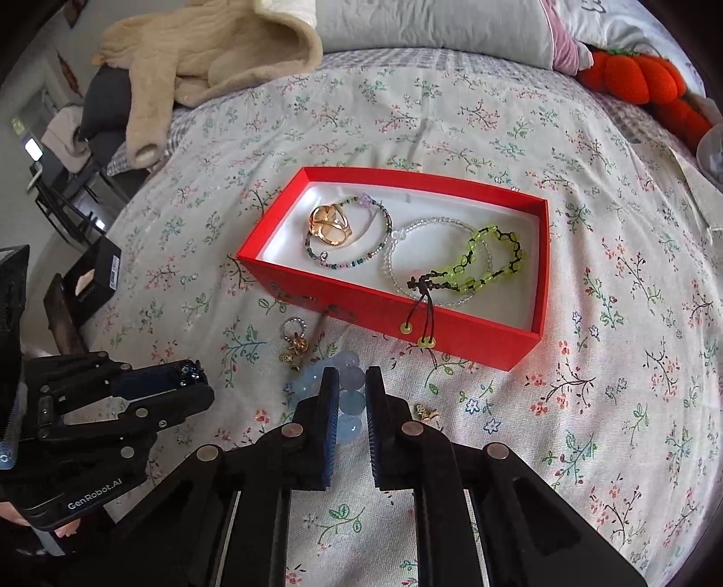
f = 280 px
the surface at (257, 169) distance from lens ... 0.301 m
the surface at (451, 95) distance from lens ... 0.284 m
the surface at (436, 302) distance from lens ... 0.138 m
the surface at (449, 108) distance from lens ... 0.289 m
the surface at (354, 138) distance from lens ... 0.319 m
